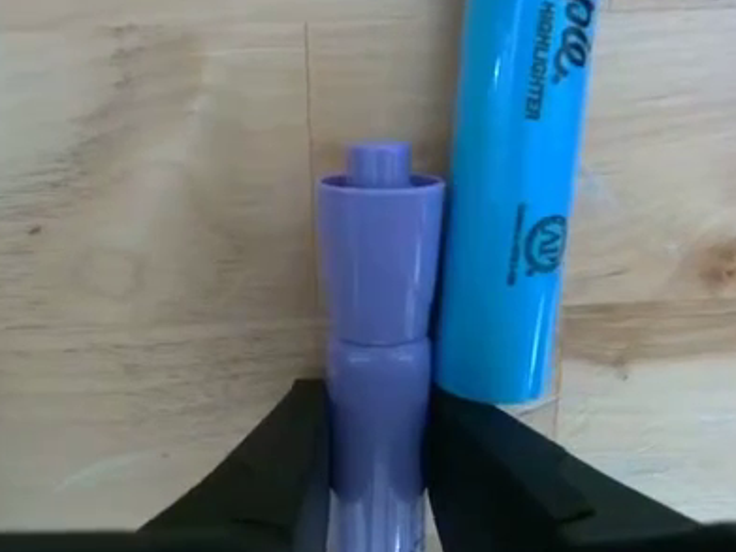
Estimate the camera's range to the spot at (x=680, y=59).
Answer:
8.9 centimeters or so.
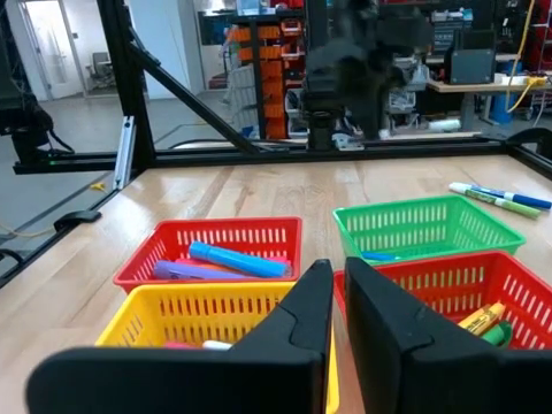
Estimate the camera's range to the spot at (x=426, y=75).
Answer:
211.2 centimeters or so.
